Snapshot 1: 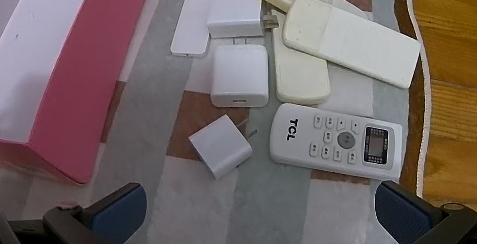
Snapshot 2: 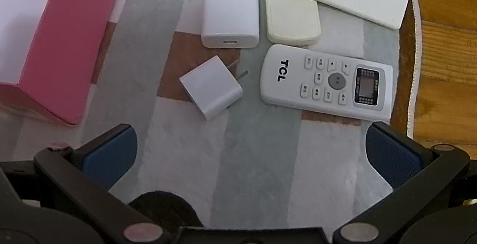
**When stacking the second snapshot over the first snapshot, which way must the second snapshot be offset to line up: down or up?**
down

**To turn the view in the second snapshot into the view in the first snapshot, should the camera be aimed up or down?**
up

